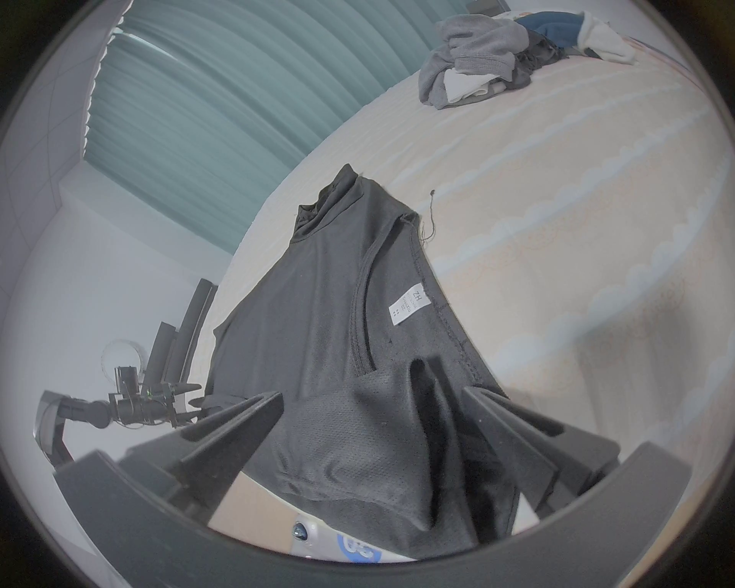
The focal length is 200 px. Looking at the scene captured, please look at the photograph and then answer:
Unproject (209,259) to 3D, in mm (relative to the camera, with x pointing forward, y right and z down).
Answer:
(2024, -1941, -427)

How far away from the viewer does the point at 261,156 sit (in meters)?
1.307

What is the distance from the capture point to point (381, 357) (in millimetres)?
140

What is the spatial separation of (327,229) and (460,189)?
197 millimetres

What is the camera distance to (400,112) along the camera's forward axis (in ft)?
1.240

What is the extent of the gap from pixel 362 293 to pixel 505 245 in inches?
4.66

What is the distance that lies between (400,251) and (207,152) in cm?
207.7

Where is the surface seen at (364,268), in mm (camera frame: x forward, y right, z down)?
(187, -3, -24)

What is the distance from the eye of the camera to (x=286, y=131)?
1.162m

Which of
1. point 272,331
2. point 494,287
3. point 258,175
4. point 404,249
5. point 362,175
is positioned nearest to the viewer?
point 494,287

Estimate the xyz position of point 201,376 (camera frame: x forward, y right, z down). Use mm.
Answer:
(537, -583, 290)

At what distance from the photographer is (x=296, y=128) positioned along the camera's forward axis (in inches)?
45.43

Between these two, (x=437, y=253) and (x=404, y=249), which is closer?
(x=437, y=253)

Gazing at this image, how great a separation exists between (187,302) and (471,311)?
2.695 m

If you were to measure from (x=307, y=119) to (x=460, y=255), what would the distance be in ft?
5.398

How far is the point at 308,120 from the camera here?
1.113 m

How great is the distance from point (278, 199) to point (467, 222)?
1.039 meters

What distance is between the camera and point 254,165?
136.1cm

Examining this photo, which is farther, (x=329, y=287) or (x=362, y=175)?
(x=362, y=175)

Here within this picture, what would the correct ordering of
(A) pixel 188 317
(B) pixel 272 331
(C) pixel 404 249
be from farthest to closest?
(A) pixel 188 317
(B) pixel 272 331
(C) pixel 404 249

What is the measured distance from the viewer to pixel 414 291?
146 millimetres

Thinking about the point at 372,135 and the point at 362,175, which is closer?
the point at 362,175

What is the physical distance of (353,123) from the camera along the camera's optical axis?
0.703 metres
